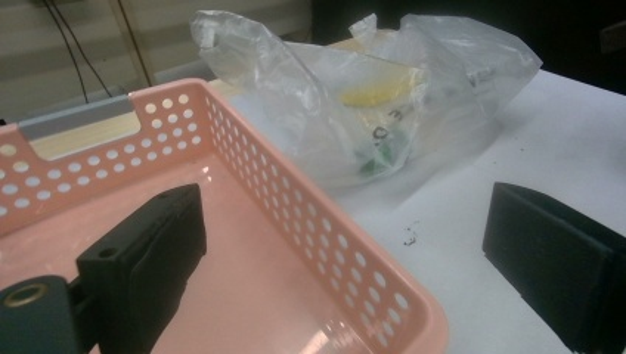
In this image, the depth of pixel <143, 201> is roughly 11.6 inches.
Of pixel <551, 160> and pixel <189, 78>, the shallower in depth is pixel <189, 78>.
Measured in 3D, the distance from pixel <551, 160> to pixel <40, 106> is 61.8 inches.
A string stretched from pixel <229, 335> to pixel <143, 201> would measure 6.1 inches.
